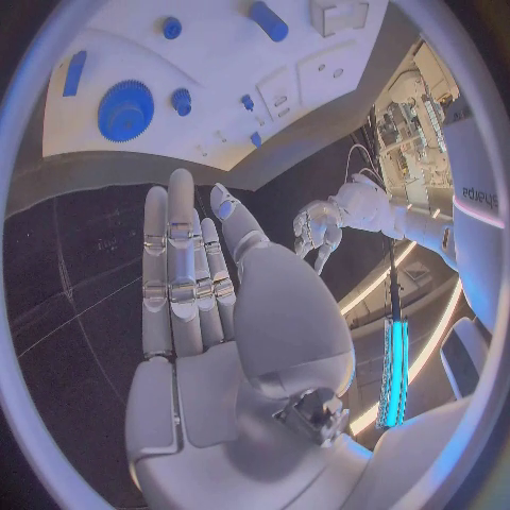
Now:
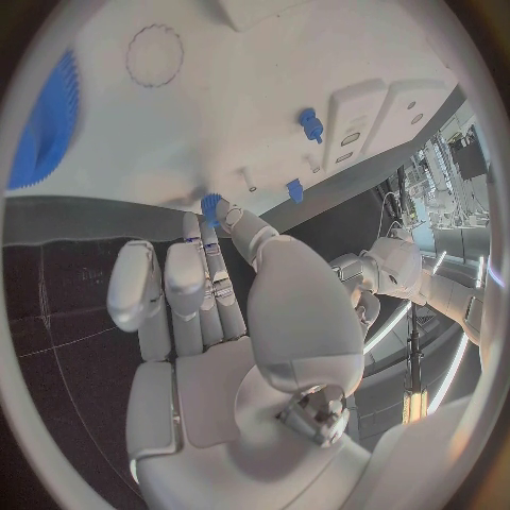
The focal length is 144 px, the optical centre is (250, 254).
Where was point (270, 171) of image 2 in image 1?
[234, 129]
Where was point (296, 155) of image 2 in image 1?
[248, 117]
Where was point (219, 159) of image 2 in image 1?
[203, 128]
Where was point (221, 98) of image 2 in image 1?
[200, 104]
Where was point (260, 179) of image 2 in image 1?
[229, 134]
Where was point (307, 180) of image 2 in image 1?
[265, 131]
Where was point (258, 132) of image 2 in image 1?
[220, 112]
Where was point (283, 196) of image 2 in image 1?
[250, 145]
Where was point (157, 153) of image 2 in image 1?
[175, 130]
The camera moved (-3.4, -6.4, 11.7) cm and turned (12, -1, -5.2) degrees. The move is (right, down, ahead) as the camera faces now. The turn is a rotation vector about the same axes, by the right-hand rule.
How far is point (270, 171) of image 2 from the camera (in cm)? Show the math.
In image 1: (234, 129)
Lens distortion: too large to triangulate
Depth by eye ≈ 15.1 cm
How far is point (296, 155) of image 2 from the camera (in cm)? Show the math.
In image 1: (248, 117)
Lens distortion: too large to triangulate
Depth by eye ≈ 13.8 cm
